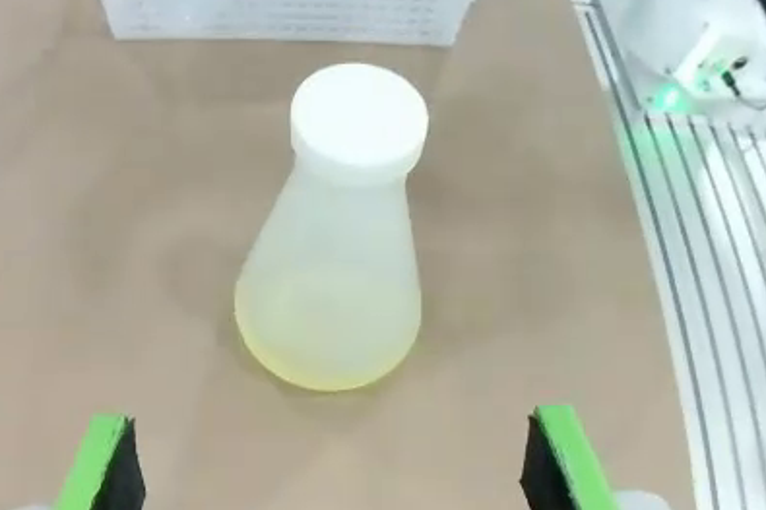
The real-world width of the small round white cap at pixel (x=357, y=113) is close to 5 cm.
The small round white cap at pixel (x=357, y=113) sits 25 cm from the camera.
